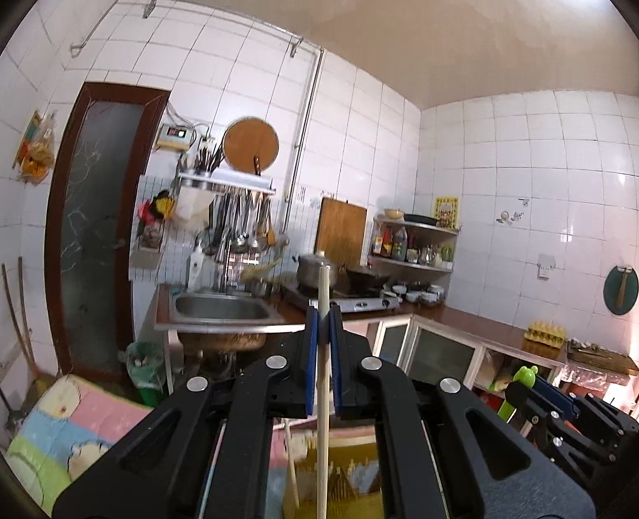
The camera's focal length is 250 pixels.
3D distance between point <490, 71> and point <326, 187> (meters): 1.7
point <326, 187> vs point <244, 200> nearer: point <244, 200>
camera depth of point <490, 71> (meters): 1.3
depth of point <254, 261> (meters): 1.5
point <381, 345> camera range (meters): 1.5
